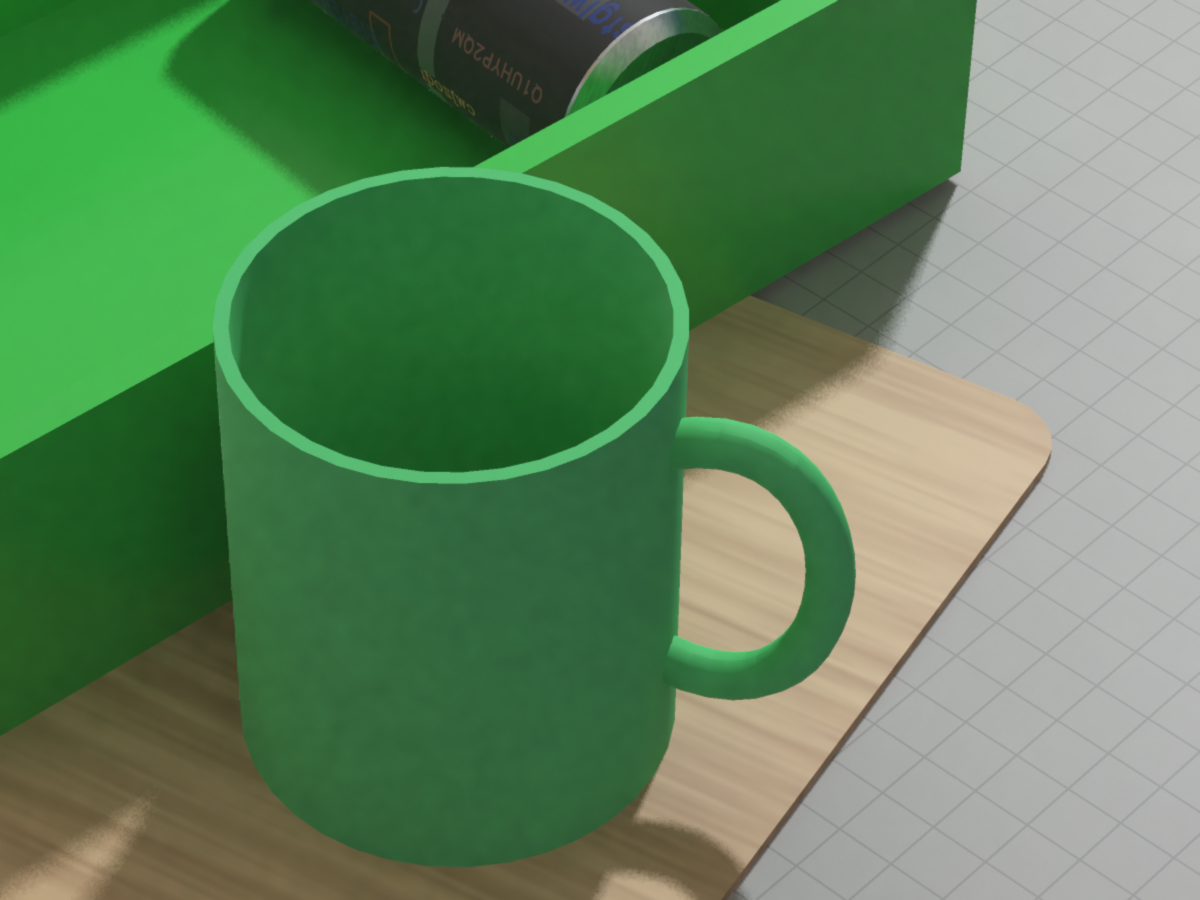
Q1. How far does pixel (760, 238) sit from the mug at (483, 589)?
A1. I get 198 mm.

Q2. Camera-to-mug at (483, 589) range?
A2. Its depth is about 761 mm.

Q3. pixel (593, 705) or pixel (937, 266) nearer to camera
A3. Pixel (593, 705), by the look of it.

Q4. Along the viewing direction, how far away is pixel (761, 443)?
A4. I'd estimate 771 mm.

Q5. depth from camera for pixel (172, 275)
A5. Pixel (172, 275) sits about 942 mm away.

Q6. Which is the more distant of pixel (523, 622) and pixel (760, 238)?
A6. Pixel (760, 238) is more distant.

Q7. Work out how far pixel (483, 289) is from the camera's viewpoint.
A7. Its depth is about 825 mm.

